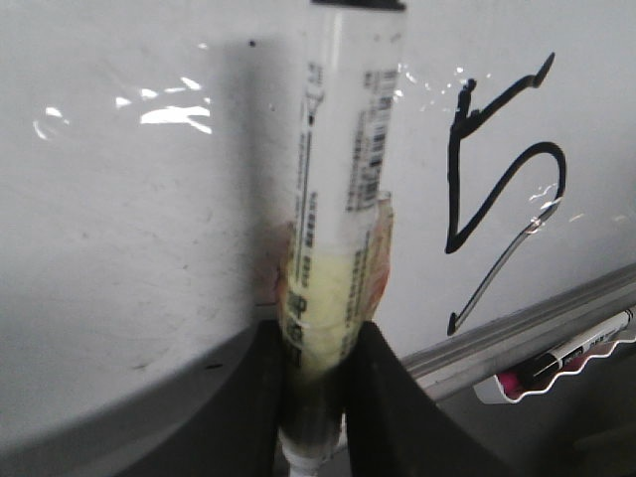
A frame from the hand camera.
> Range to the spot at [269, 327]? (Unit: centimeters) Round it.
The spot at [269, 327] sits about 11 cm away.
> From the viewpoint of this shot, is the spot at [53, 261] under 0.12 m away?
Yep
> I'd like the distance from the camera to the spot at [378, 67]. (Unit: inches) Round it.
3 in.
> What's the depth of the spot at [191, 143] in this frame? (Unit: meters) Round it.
Its depth is about 0.10 m.
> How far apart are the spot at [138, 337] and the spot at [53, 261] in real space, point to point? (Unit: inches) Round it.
Estimated: 1 in.
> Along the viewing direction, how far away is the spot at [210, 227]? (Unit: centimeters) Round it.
Approximately 11 cm.
